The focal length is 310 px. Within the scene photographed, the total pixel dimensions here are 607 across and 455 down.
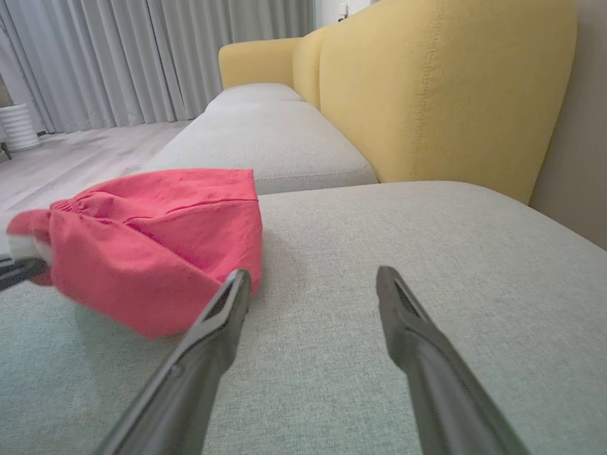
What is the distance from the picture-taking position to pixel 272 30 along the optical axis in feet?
10.784

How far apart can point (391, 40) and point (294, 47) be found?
2206 mm

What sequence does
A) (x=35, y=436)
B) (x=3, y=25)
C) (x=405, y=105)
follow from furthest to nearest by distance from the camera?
(x=3, y=25), (x=405, y=105), (x=35, y=436)

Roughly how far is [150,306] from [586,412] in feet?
0.853

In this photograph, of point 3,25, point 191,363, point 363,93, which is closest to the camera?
point 191,363

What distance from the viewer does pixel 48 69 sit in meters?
3.167

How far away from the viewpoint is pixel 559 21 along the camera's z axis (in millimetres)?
511

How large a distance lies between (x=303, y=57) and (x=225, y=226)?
1.996 meters

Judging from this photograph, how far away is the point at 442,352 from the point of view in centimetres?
6.9

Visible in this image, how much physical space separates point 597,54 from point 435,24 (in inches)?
11.48

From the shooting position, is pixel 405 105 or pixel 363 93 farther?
pixel 363 93

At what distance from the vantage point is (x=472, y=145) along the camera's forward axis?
593 mm

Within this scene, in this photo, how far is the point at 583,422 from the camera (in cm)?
15.4

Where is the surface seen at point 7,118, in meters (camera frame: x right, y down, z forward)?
(-2.428, -0.899, 2.578)

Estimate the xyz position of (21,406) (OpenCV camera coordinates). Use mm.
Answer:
(-173, 108, 177)

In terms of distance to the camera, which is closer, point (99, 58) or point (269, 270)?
point (269, 270)

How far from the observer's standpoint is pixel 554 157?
62.7cm

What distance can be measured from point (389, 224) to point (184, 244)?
22.2 centimetres

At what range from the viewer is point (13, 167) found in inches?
88.39

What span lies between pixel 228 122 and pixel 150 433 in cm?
108.0

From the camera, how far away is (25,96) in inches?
124.09

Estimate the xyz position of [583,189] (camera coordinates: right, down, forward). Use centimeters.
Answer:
(52.6, -7.3, 57.0)

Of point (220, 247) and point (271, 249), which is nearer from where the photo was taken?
point (220, 247)
